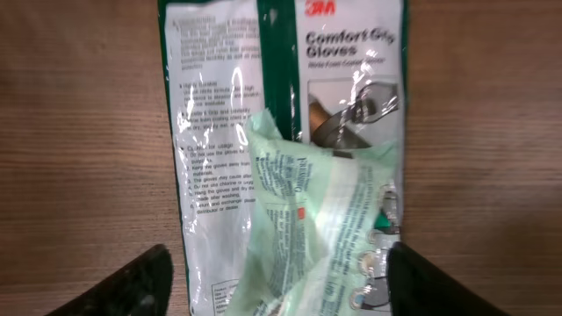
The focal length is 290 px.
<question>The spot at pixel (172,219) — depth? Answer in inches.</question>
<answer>about 6.9 inches</answer>
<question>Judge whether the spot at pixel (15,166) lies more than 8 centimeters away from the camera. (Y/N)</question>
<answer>Y</answer>
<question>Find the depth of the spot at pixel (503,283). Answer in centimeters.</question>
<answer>about 18.4 centimeters</answer>
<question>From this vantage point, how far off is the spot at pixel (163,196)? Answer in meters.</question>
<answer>about 0.175 meters</answer>
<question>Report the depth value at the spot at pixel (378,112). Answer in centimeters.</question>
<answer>about 16.7 centimeters</answer>
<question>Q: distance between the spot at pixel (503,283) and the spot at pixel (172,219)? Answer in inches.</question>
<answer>about 8.6 inches</answer>
